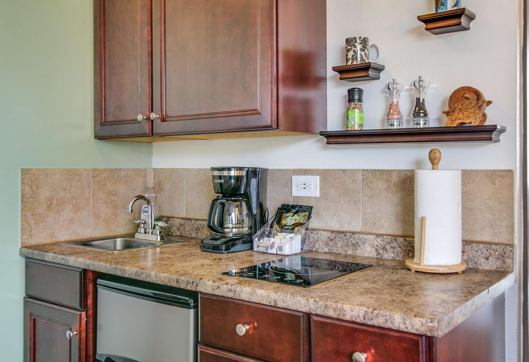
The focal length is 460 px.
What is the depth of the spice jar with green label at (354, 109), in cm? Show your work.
Endpoints: (354, 87), (354, 130)
Actual size: about 16.5 cm
Size in the image = 130 - 87 = 43 px
Distance from the camera = focal length * actual size / size in the image = 460 * 16.5 / 43 = 176.5 cm
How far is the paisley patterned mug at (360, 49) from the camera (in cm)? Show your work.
Endpoints: (345, 50), (379, 50)
Actual size: about 13.0 cm
Size in the image = 379 - 345 = 34 px
Distance from the camera = focal length * actual size / size in the image = 460 * 13.0 / 34 = 175.9 cm
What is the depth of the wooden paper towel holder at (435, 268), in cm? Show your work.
Endpoints: (404, 263), (466, 263)
Actual size: about 19.7 cm
Size in the image = 466 - 404 = 62 px
Distance from the camera = focal length * actual size / size in the image = 460 * 19.7 / 62 = 146.2 cm
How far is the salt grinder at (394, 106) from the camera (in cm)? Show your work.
Endpoints: (394, 78), (393, 128)
Actual size: about 18.3 cm
Size in the image = sqrt((394 - 393)^2 + (128 - 78)^2) = 50 px
Distance from the camera = focal length * actual size / size in the image = 460 * 18.3 / 50 = 168.4 cm
